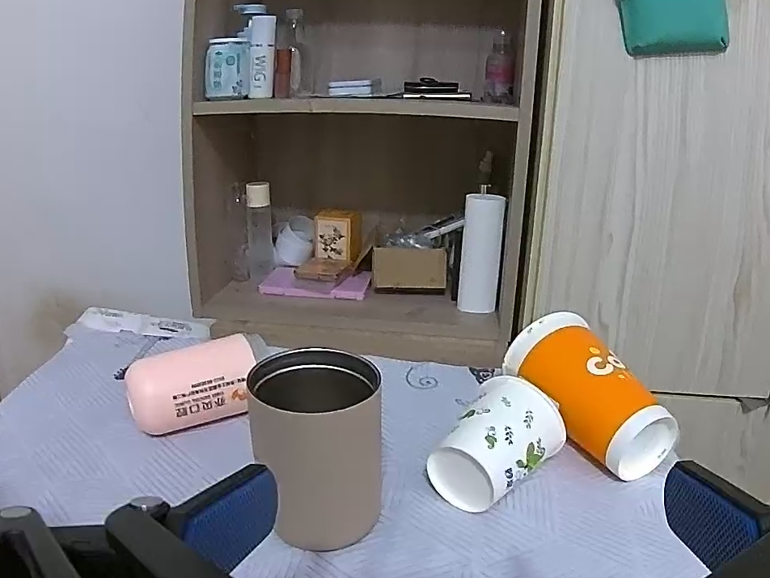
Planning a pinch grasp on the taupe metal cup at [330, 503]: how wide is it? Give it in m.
0.072
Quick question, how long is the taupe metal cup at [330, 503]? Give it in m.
0.120
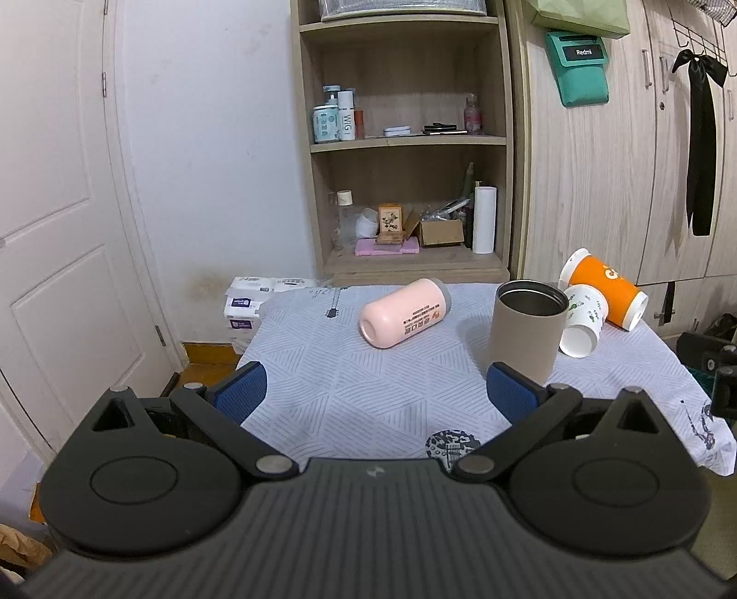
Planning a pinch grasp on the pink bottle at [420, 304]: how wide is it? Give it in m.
0.058
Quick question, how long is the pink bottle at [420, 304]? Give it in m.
0.124
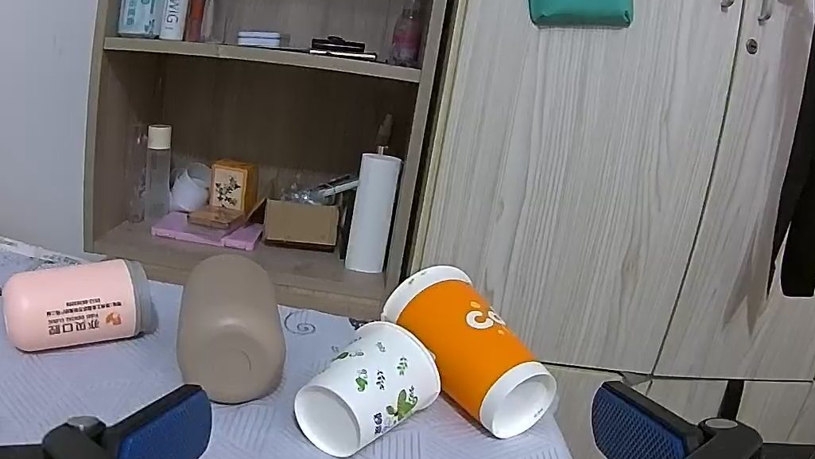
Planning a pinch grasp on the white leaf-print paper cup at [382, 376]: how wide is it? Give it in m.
0.057
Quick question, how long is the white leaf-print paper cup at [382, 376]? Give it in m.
0.098
